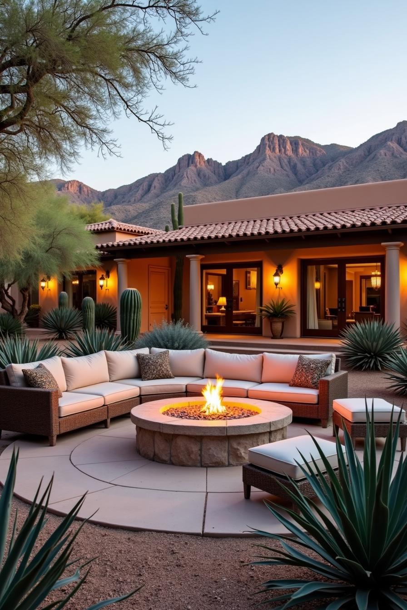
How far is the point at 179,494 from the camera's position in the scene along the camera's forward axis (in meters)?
4.70

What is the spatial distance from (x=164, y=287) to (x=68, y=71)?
13.1 meters

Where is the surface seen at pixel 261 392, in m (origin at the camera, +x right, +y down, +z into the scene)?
(0.87, 1.30, 7.54)

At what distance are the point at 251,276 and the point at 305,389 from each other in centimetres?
1089

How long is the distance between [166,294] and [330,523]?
60.9ft

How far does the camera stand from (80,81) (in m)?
8.75

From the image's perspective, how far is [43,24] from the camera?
750 centimetres

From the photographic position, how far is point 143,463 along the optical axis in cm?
565

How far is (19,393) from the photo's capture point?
6473 millimetres

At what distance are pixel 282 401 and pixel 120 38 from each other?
6.64 meters

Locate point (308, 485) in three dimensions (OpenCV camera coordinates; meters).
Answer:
(0.87, 1.50, 4.18)

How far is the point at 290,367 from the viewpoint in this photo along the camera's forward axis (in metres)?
7.93

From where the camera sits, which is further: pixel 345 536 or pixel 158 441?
pixel 158 441

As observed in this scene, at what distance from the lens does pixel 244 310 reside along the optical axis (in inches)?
716

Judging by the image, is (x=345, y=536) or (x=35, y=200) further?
(x=35, y=200)

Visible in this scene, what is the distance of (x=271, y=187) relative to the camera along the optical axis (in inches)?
2682

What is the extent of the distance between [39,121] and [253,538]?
25.4ft

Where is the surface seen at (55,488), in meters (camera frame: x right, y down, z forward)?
(-1.41, 1.76, 4.83)

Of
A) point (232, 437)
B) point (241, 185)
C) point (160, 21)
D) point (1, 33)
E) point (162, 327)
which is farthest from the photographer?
point (241, 185)

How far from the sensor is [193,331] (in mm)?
11656

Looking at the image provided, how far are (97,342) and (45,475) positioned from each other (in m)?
4.52

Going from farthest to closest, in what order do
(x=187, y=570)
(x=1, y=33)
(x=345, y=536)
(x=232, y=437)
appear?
(x=1, y=33) → (x=232, y=437) → (x=187, y=570) → (x=345, y=536)

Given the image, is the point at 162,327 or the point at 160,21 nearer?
the point at 160,21
